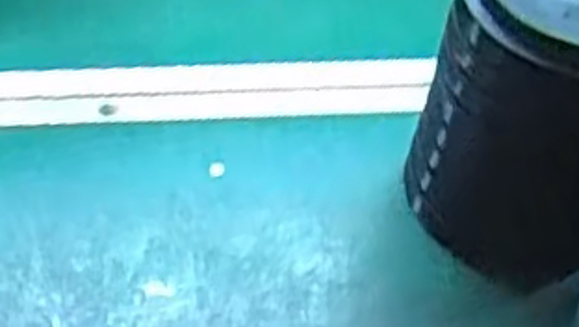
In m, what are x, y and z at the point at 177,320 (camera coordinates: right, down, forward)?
(-0.060, 0.084, 0.588)

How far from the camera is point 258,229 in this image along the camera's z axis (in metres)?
0.631

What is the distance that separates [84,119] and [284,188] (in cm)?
13.2

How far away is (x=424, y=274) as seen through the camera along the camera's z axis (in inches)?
24.56

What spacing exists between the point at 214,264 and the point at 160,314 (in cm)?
4.5

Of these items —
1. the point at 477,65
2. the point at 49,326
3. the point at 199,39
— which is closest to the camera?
the point at 49,326

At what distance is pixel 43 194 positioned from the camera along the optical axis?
2.070 feet

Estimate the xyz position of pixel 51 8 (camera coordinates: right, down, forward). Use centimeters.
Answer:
(-18.1, -11.8, 82.1)

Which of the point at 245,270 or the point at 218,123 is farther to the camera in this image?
the point at 218,123

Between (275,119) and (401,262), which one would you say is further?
(275,119)

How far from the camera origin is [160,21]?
882 mm

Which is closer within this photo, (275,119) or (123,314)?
(123,314)

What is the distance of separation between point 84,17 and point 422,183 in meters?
0.309

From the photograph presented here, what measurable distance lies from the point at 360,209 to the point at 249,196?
0.214ft

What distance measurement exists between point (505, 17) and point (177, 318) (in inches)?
9.14

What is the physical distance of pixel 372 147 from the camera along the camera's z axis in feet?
2.272

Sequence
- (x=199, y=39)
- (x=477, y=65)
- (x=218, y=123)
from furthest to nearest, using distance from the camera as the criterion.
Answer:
(x=199, y=39) → (x=218, y=123) → (x=477, y=65)

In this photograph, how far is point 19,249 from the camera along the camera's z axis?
598 mm

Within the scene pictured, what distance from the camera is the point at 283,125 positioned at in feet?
2.306

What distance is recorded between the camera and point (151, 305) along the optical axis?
0.589 metres

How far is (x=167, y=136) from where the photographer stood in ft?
2.223

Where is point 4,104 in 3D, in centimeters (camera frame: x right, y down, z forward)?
(-17.6, -3.6, 66.8)

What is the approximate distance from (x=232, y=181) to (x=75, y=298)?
0.419 feet
